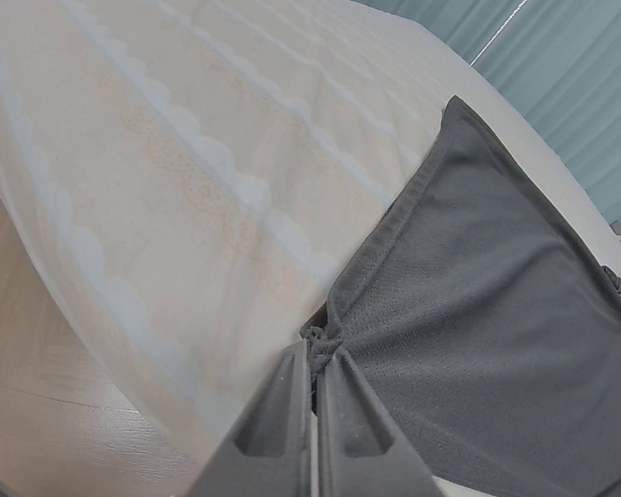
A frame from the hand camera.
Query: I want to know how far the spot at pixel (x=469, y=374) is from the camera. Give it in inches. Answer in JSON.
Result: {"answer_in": 5.4}
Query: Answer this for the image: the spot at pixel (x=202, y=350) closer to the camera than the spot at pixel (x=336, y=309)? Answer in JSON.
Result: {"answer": true}
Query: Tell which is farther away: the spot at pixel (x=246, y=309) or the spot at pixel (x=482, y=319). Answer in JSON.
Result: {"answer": "spot at pixel (x=482, y=319)"}
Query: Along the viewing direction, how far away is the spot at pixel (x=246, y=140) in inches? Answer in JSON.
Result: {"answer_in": 5.7}
